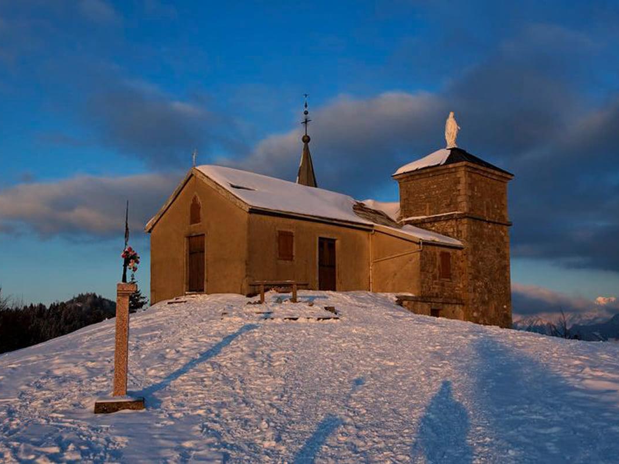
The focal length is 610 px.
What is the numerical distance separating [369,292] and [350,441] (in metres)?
16.0

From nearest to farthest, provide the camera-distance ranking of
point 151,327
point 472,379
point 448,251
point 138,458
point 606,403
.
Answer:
point 138,458 → point 606,403 → point 472,379 → point 151,327 → point 448,251

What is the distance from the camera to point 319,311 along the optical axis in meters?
17.9

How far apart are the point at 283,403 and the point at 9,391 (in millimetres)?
4783

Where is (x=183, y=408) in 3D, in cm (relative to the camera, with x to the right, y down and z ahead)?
(-191, 269, 927)

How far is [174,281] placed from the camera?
23.4 m

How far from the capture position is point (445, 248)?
86.2 feet

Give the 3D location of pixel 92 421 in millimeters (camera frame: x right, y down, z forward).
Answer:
(-3057, 2675, 8590)

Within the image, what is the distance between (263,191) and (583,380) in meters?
15.1

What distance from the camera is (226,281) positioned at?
69.8ft

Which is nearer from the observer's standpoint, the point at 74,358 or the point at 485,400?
the point at 485,400

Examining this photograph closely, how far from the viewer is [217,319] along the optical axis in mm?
16768

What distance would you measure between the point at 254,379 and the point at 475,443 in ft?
14.8

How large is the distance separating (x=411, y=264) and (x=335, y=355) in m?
12.2

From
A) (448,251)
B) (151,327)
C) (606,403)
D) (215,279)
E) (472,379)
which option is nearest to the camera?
(606,403)

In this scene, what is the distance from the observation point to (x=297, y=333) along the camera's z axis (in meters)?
15.0

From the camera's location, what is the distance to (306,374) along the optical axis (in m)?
11.3

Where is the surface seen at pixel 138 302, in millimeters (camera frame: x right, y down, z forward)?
(-11164, 4637, 39837)

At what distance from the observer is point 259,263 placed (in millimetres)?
20968

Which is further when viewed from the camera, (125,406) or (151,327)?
(151,327)

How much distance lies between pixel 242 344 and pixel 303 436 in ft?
18.5

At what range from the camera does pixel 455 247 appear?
26.9 metres
